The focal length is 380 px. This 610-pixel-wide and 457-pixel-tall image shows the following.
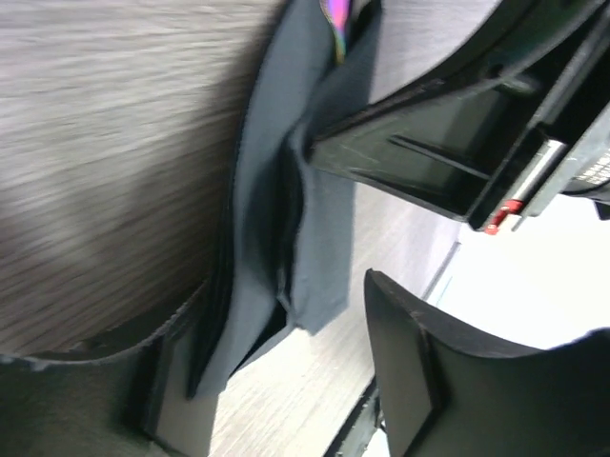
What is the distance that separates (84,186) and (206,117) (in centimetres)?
4.5

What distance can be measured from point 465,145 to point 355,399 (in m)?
0.32

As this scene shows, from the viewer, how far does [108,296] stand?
0.365 feet

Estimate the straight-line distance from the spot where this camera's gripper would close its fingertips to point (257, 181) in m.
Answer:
0.04

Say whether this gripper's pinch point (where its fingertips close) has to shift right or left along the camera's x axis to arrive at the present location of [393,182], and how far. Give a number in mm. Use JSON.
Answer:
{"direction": "right", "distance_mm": 44}

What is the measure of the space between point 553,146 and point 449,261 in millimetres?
572

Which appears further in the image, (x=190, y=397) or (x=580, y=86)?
(x=580, y=86)

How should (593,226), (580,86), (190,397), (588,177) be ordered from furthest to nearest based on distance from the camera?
1. (593,226)
2. (588,177)
3. (580,86)
4. (190,397)

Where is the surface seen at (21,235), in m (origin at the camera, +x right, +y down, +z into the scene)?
(-0.067, 0.001, 0.087)

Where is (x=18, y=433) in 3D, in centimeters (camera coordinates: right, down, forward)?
(-3.2, 2.3, 4.2)

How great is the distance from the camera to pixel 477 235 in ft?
2.43

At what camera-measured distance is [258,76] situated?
0.14 meters

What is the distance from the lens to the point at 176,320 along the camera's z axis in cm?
9.2

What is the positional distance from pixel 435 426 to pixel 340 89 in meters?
0.15

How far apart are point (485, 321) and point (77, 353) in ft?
2.90

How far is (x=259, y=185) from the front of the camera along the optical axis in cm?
15.2

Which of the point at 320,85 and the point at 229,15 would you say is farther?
the point at 320,85

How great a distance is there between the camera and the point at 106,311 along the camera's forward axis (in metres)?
0.11

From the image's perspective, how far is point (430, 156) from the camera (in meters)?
0.17

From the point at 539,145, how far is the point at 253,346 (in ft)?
0.50

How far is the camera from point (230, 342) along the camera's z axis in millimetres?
156

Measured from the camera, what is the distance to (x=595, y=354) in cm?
3.7

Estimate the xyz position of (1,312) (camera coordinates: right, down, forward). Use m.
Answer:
(-0.072, 0.020, 0.088)

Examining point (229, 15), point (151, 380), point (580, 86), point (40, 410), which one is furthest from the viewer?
point (580, 86)

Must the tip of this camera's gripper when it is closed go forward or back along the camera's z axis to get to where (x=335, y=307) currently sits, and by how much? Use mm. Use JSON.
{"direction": "forward", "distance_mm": 80}

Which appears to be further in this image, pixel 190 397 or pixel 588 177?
pixel 588 177

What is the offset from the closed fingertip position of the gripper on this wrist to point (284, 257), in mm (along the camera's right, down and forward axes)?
(-6, -6, 22)
